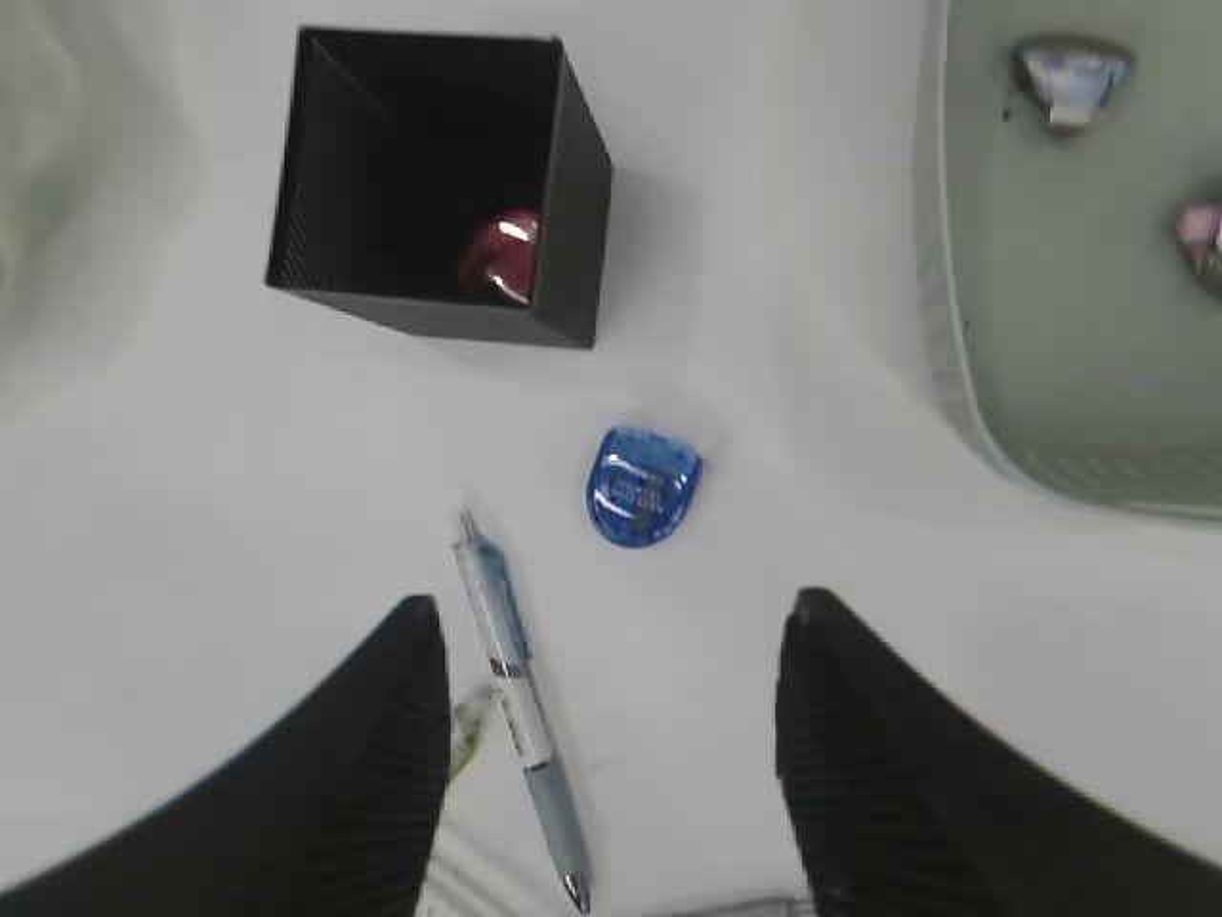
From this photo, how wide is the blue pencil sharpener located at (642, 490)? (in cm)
3.7 centimetres
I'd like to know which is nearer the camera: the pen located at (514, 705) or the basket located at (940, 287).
the basket
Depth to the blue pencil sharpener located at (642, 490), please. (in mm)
324 millimetres
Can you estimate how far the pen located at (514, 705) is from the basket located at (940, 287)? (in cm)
20.1 centimetres
